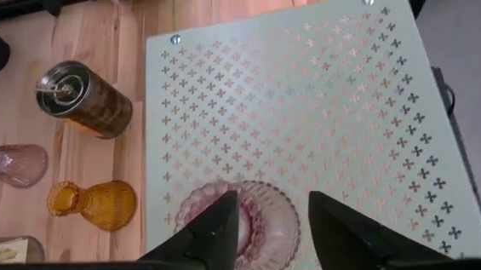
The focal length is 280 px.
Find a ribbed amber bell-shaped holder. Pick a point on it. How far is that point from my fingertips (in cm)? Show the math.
Where the fingertips would meet: pixel (280, 202), depth ≈ 10.9 cm
Ribbed amber bell-shaped holder: pixel (104, 203), depth ≈ 34.1 cm
Ahead = object depth - fingertip depth = 34.1 - 10.9 = 23.2 cm
Right of the fingertips ≈ -19.5 cm
Down from the fingertips ≈ 4.0 cm
Straight-line distance = √(ahead² + right² + down²) = √(23.2² + (-19.5)² + 4.0²) = 30.6 cm
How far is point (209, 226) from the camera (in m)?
0.073
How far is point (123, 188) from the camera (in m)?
0.372
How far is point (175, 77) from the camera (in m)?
0.239
